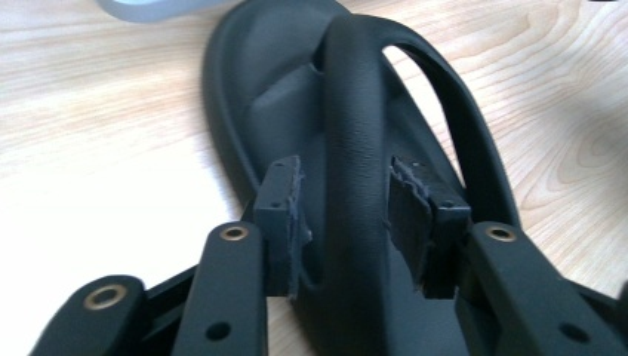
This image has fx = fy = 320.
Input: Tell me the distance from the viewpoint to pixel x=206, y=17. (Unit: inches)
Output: 7.7
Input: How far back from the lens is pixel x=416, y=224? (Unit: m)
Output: 0.084
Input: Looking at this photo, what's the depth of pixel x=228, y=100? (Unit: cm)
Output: 15.5
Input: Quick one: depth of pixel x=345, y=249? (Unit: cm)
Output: 11.7
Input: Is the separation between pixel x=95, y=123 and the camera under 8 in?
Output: Yes.
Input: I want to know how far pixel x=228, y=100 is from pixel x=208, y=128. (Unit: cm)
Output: 2.3
